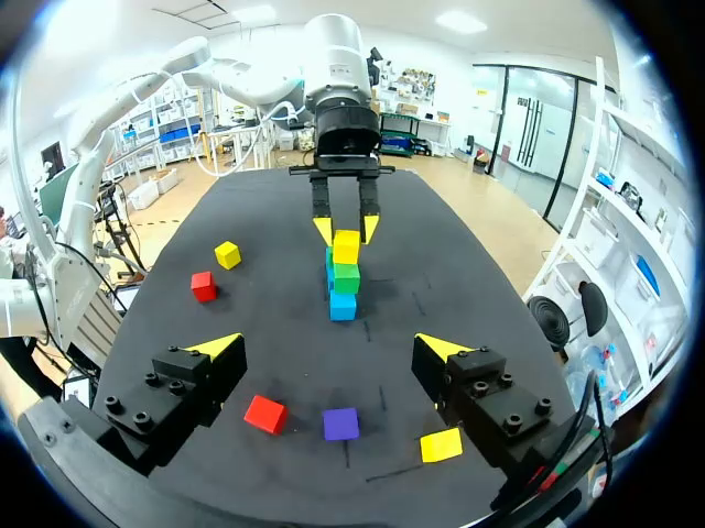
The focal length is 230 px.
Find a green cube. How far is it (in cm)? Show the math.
Pixel: (346, 274)
Opposite edges: (346, 264), (346, 293)
Size in pixels = 293 − 264 = 29 px
Real size ≈ 3.5 cm
Depth = focal length × real size ÷ size in pixels = 230 × 3.5 ÷ 29 = 27.8 cm
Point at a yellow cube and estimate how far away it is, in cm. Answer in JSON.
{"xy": [226, 252], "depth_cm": 34.5}
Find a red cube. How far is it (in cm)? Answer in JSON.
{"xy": [202, 281], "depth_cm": 29.5}
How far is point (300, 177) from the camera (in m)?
0.677
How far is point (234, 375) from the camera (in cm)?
9.1
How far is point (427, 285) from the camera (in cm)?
34.5
